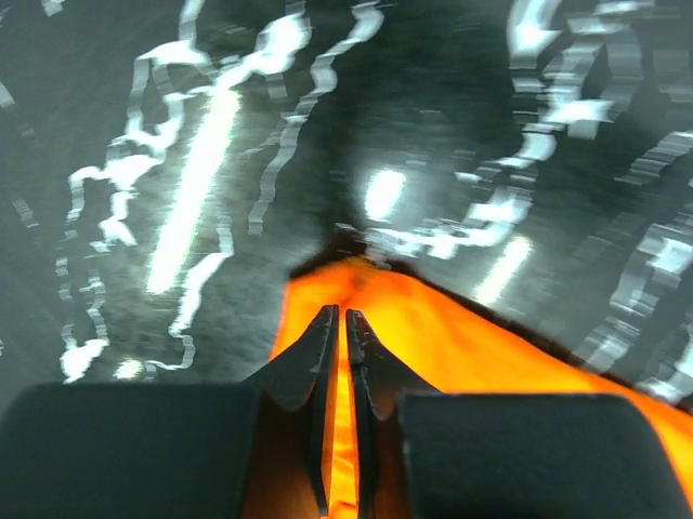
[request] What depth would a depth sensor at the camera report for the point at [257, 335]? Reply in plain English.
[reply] Along the camera's viewing axis, the point at [257, 335] is 19.5 cm out.
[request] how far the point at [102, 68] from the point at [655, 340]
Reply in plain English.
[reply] The point at [102, 68] and the point at [655, 340] are 27.2 cm apart.
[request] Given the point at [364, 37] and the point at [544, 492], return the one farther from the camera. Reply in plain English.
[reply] Looking at the point at [364, 37] and the point at [544, 492], the one further back is the point at [364, 37].
